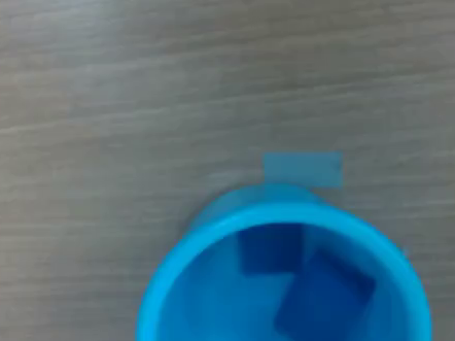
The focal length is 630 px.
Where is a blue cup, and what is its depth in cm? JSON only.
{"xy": [284, 303], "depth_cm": 27.2}
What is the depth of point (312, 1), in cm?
25.5
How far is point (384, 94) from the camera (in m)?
0.264
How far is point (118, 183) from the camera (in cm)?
27.5
